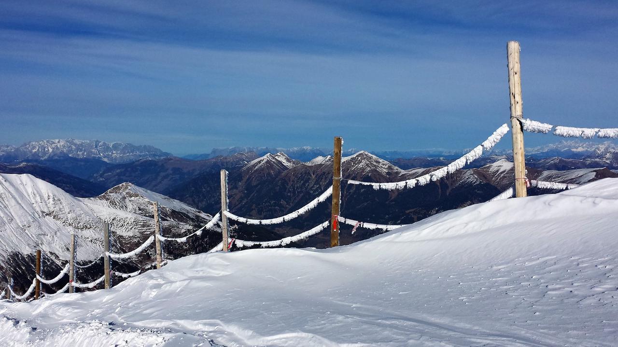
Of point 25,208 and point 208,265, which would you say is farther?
point 25,208

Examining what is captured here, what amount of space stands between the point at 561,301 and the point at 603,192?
727 centimetres

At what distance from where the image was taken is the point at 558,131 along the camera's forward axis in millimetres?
13086

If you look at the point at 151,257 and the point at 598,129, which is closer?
the point at 598,129

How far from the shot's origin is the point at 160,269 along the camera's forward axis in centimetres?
1459

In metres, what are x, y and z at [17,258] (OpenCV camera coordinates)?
(-41.73, 12.22, 61.75)

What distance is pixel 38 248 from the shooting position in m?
66.9

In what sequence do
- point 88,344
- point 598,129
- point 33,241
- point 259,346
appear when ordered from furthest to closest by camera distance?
point 33,241
point 598,129
point 88,344
point 259,346

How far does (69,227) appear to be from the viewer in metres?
76.8

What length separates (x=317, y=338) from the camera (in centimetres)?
727

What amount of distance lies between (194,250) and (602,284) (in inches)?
2795

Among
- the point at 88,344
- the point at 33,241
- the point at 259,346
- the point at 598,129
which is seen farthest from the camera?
the point at 33,241

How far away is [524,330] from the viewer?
6.54 m

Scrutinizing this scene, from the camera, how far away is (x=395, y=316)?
8.09m

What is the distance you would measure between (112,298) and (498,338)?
467 inches

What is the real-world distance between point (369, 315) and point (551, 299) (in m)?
3.19

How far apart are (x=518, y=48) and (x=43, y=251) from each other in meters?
73.5

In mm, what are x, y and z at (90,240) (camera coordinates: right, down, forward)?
(-37862, 11605, 74688)

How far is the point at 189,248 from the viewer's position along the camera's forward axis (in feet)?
239

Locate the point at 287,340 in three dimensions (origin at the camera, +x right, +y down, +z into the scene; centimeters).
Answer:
(-37, 292, 752)

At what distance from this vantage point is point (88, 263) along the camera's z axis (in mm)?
65688

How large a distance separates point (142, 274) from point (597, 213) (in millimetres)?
13771

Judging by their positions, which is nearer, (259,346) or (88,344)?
(259,346)
